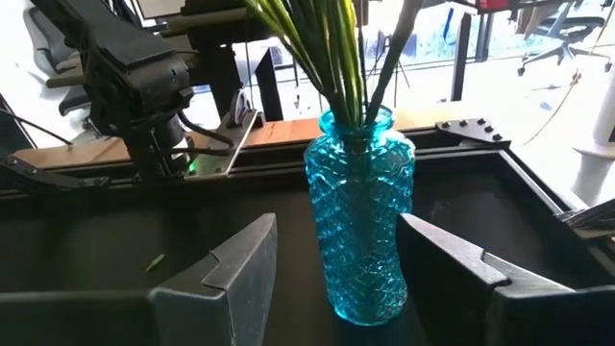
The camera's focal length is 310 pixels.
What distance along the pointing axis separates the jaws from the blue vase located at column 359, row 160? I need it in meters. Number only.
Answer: 0.04
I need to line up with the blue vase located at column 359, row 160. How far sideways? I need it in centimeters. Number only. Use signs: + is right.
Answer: 1
